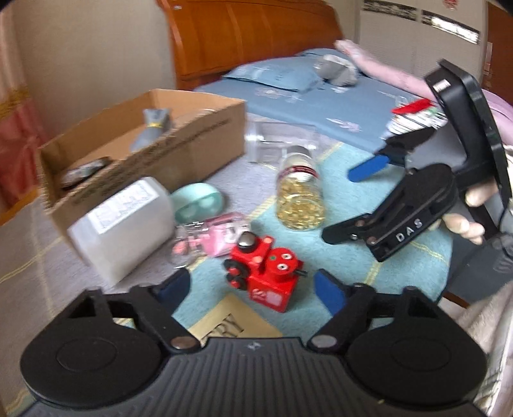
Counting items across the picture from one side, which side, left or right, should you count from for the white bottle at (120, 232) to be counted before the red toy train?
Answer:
left
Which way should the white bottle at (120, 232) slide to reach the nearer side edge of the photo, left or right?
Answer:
left
